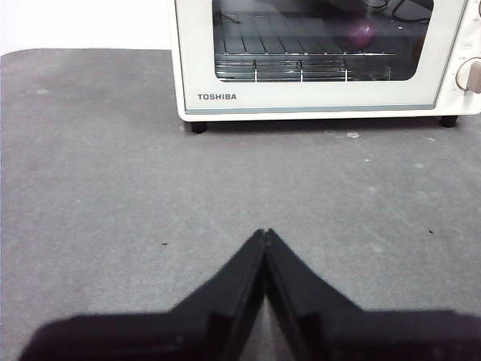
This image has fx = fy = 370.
1. If the end effector travels 60 centimetres straight along where it's pointed, does it stop short of the eggplant at (x=361, y=31)? Answer in JSON.
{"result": false}
2. need the TCP aimed at the oven at (x=339, y=45), camera frame up or down? Answer in JSON.
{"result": "up"}
3. Give the two-axis move, ignoring depth, that centers the gripper on the eggplant at (x=361, y=31). Use centimetres. No need to be exact. Answer in JSON. Count left and down as positive.
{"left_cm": -10, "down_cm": -7}
4. Along the approach vector, what's the offset from the TCP to the oven at (x=339, y=45)? Use centimetres. No need to be exact. Answer in JSON.
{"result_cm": 30}
5. If you want to line up with the oven at (x=339, y=45), is it a left or a right move? Answer in JSON.
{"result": "right"}
